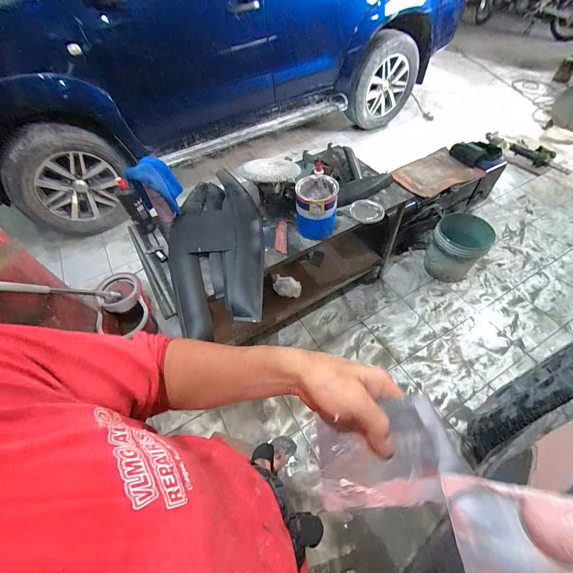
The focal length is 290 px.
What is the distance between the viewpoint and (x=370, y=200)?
4.700 feet

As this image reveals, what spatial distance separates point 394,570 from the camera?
1108 millimetres

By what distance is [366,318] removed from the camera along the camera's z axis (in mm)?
1779

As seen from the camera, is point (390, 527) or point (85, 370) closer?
point (85, 370)

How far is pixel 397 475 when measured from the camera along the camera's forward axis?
0.910 feet

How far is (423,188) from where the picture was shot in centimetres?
188.5

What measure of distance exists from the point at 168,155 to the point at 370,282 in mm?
2042

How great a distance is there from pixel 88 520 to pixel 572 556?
0.905 feet

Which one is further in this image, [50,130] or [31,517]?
[50,130]

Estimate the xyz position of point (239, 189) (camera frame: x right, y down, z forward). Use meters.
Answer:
(-0.254, -0.523, 1.555)

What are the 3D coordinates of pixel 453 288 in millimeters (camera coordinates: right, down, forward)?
(1134, 13, 1957)

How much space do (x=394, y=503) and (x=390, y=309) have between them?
1638 mm

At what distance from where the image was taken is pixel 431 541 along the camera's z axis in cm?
112.2

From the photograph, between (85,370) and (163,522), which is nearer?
(163,522)

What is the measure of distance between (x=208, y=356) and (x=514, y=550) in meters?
0.318

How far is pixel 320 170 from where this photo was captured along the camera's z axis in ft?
4.670

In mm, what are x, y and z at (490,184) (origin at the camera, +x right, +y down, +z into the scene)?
(1658, -830, 2342)

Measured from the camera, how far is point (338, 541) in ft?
3.907

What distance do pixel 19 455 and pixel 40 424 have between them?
0.024m

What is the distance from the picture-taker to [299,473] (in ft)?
4.392

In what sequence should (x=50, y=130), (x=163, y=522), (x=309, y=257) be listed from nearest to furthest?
(x=163, y=522)
(x=309, y=257)
(x=50, y=130)

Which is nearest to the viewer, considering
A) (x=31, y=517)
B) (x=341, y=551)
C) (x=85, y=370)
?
(x=31, y=517)

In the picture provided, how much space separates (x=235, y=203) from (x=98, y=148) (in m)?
1.560
